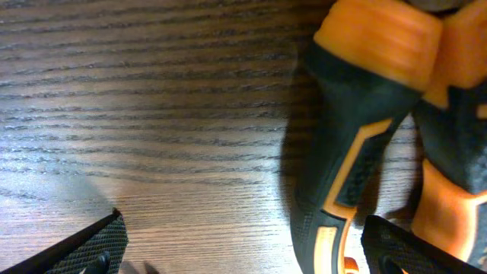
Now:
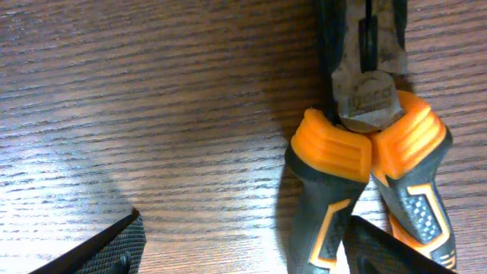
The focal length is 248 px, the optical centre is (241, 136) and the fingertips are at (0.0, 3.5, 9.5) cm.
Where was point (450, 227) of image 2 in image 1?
out of view
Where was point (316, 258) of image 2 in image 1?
[332, 204]
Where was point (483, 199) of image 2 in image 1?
out of view
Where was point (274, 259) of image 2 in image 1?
[275, 212]
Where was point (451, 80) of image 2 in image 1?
out of view
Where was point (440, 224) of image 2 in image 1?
out of view
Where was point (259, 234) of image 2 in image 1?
[260, 179]
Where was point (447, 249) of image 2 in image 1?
out of view
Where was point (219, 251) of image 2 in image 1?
[210, 198]
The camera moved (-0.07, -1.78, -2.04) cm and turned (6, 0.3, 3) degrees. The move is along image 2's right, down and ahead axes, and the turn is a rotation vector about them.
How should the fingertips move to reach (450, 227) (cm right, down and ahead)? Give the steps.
Same point in image 1: out of view, so can't triangulate
Depth ~ 7.8 cm
Right of the camera = (x - centre x) * depth / focal length = (450 - 241) * 7.8 / 248 = 6.6 cm
Down from the camera = (y - centre y) * depth / focal length = (227 - 136) * 7.8 / 248 = 2.9 cm
From the fingertips = (right, down, depth) - fingertips = (6.6, 2.9, 7.8) - (0.0, 3.5, 9.5) = (6.6, -0.6, -1.7) cm
Between the fingers? no
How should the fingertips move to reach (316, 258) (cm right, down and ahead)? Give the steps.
Same point in image 1: (332, 204)
Lens distortion: small
With the camera's turn undone = (332, 204) rotated by (-6, -0.3, -3) degrees = (338, 228)
Disparity in y = 228 - 258 = -30 px
Pixels from centre = 228 - 136 = 92 px
Depth = (focal length * move down - pixels from centre * move ahead) / disparity = (248 * (-1.78) - 92 * (-2.04)) / (-30) = (-441.44 - (-187.68)) / (-30) = -253.76 / (-30) = 8.5 cm
Right of the camera = (x - centre x) * depth / focal length = (316 - 241) * 8.5 / 248 = 2.6 cm
Down from the camera = (y - centre y) * depth / focal length = (258 - 136) * 8.5 / 248 = 4.2 cm
From the fingertips = (right, down, depth) - fingertips = (2.6, 4.2, 8.5) - (0.0, 3.5, 9.5) = (2.6, 0.7, -1.0) cm
Between the fingers? maybe
